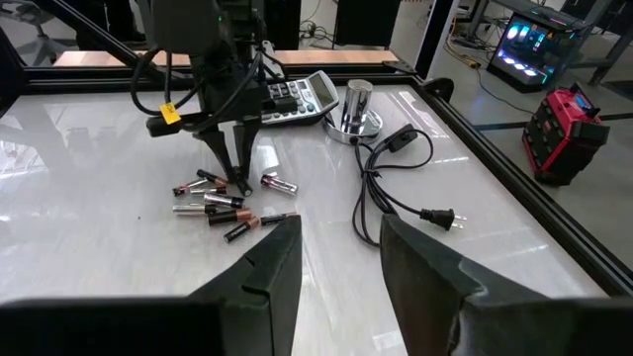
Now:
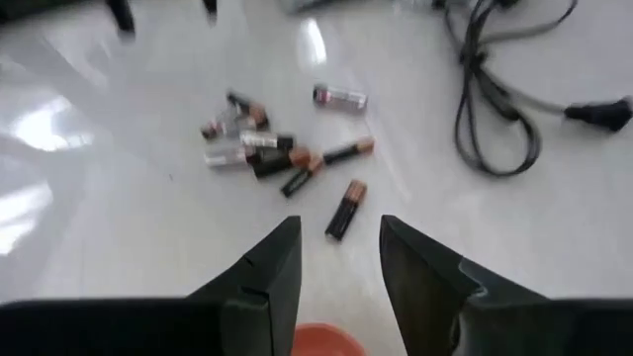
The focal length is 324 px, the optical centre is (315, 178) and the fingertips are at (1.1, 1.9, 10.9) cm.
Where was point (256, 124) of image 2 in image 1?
[217, 191]
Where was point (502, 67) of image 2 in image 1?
[387, 183]
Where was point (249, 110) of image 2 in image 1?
[214, 181]
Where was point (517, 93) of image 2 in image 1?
[393, 199]
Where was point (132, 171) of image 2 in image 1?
[106, 212]
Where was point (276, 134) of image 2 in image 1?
[232, 196]
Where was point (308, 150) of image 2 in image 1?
[250, 211]
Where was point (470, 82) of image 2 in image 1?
[365, 186]
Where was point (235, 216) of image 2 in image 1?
[186, 249]
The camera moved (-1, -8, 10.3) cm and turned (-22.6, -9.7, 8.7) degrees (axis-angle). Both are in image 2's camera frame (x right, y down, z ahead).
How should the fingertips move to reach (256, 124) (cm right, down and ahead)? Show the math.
Same point in image 1: (217, 191)
Lens distortion: small
Corrected for the turn = (217, 191) rotated by (22.6, 9.7, -8.7) degrees = (264, 72)
Parallax in y = 72 - 124 = -52 px
Pixels from centre = 72 - 178 = -106 px
Depth = (focal length * move down - pixels from centre * move ahead) / parallax = (324 * (-8) - (-106) * 10.3) / (-52) = (-2592 - (-1091.8)) / (-52) = -1500.2 / (-52) = 28.9 cm
Right of the camera = (x - centre x) * depth / focal length = (256 - 315) * 28.9 / 324 = -5.3 cm
Down from the camera = (y - centre y) * depth / focal length = (124 - 178) * 28.9 / 324 = -4.8 cm
From the fingertips = (right, down, depth) - fingertips = (-5.3, -4.8, 28.9) - (1.1, 1.9, 10.9) = (-6.4, -6.7, 18.0) cm
Between the fingers? no
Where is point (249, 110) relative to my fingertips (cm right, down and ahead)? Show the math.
Same point in image 1: (214, 181)
Lens distortion: small
Corrected for the turn = (214, 181) rotated by (22.6, 9.7, -8.7) degrees = (259, 62)
Parallax in y = 62 - 110 = -48 px
Pixels from centre = 62 - 178 = -116 px
Depth = (focal length * move down - pixels from centre * move ahead) / parallax = (324 * (-8) - (-116) * 10.3) / (-48) = (-2592 - (-1194.8)) / (-48) = -1397.2 / (-48) = 29.1 cm
Right of the camera = (x - centre x) * depth / focal length = (249 - 315) * 29.1 / 324 = -5.9 cm
Down from the camera = (y - centre y) * depth / focal length = (110 - 178) * 29.1 / 324 = -6.1 cm
From the fingertips = (right, down, depth) - fingertips = (-5.9, -6.1, 29.1) - (1.1, 1.9, 10.9) = (-7.0, -8.0, 18.2) cm
Between the fingers? no
